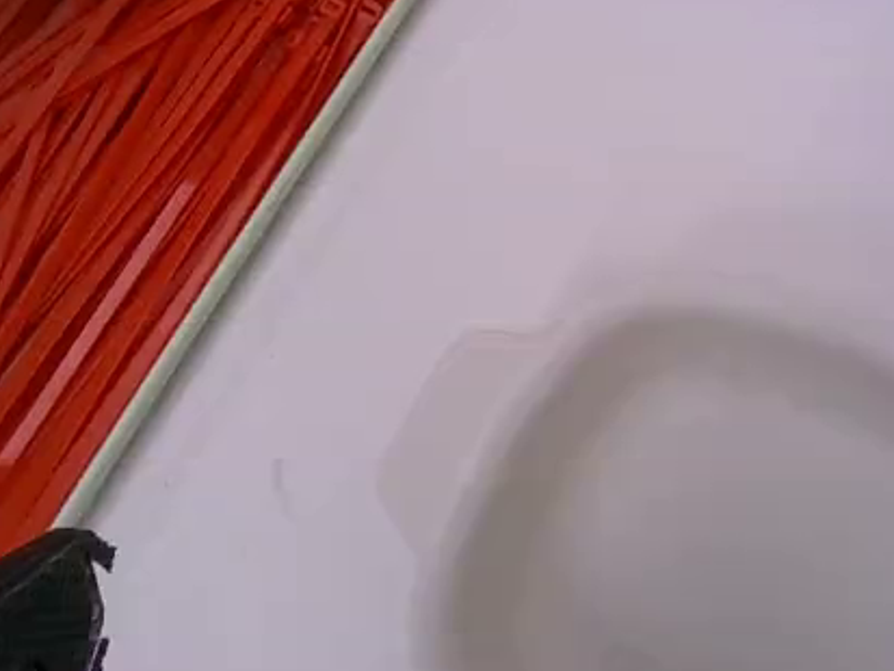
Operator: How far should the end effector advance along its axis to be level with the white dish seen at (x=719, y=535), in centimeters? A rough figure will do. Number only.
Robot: 11
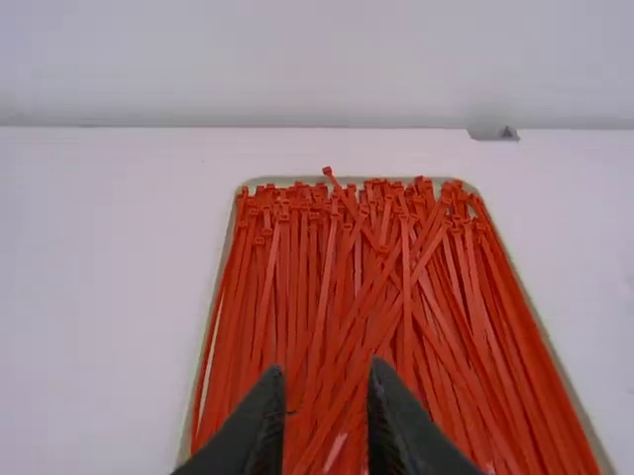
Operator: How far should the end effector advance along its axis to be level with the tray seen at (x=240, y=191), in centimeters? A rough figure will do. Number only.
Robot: 32
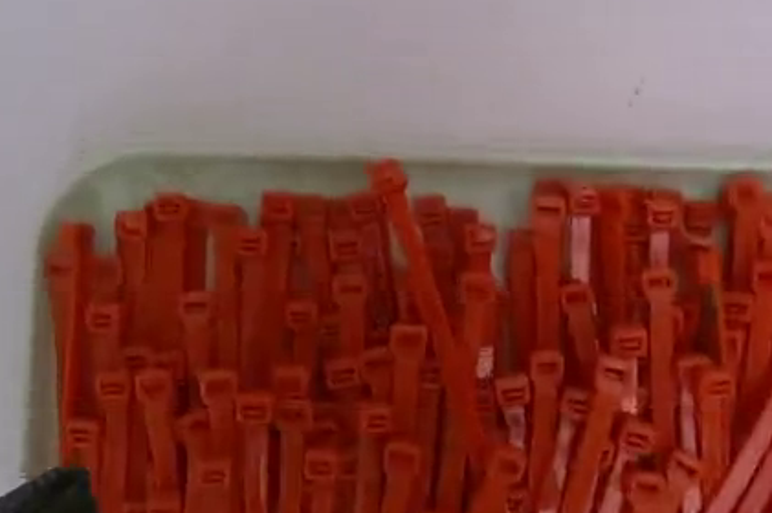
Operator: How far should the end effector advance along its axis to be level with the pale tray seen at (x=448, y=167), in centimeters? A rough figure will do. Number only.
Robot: 13
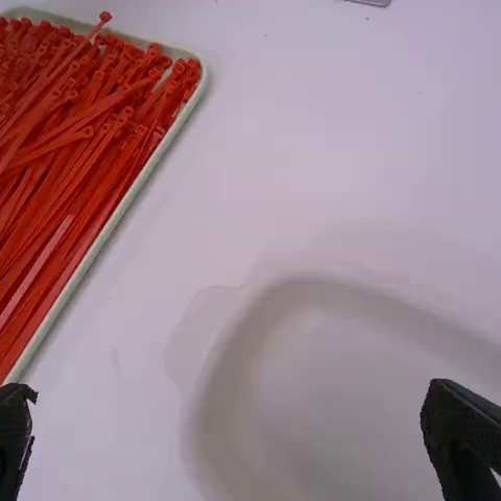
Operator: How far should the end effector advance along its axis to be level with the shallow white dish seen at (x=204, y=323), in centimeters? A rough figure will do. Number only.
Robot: 12
